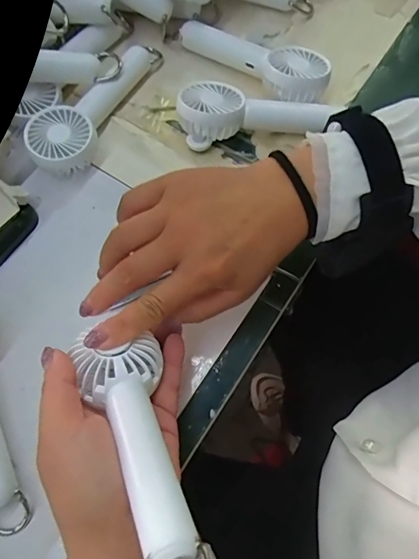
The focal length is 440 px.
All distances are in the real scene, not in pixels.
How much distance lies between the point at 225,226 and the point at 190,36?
25.1 cm

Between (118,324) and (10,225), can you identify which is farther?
(10,225)

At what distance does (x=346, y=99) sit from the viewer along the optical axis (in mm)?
413

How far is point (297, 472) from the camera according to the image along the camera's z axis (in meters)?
0.514

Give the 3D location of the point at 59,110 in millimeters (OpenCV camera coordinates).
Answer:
(-127, -143, 374)

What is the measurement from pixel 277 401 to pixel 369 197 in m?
0.603

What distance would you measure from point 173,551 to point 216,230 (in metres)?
0.160

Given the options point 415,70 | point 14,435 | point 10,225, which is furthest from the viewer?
point 415,70

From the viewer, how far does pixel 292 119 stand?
0.377 meters

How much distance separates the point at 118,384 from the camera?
0.249 metres

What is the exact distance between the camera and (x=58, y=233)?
14.77 inches

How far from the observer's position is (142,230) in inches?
10.22

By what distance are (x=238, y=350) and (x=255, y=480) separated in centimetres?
24.6

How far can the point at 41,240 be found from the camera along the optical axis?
0.372 metres

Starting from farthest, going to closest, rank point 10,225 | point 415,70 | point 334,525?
1. point 415,70
2. point 10,225
3. point 334,525

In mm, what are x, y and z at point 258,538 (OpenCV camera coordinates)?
(50, 270, 459)

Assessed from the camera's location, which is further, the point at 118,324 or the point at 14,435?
the point at 14,435

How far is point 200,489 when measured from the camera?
49.3 cm

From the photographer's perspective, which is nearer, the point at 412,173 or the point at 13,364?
the point at 412,173

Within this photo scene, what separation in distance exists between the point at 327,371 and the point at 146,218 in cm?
54.1

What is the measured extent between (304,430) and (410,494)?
1.673 ft

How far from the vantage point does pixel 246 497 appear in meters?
0.491

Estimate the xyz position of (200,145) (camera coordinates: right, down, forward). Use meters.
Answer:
(-0.008, -0.116, 0.382)
